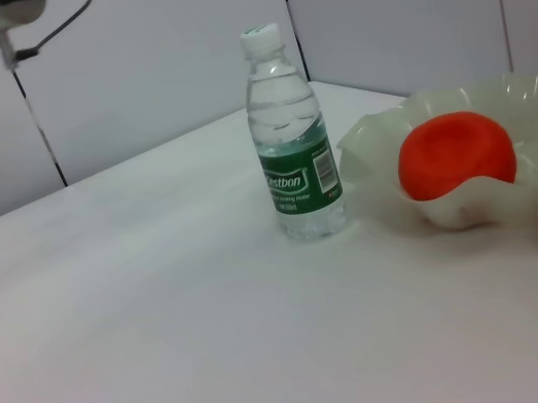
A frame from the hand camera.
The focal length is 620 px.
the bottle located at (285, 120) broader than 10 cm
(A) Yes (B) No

(B) No

